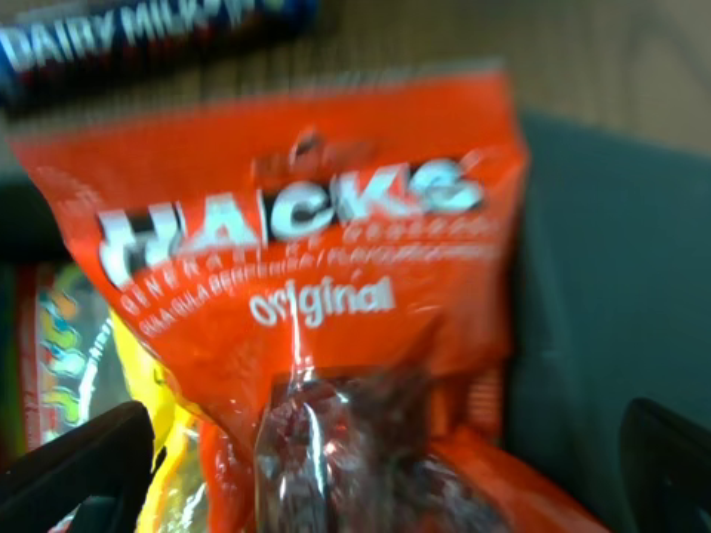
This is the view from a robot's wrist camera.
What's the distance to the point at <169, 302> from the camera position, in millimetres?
108mm.
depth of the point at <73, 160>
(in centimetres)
10.6cm.
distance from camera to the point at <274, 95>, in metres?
0.215m.
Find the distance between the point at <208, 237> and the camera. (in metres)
0.109m.
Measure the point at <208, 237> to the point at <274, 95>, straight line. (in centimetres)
12.6cm.
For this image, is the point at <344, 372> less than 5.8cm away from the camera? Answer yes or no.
No.
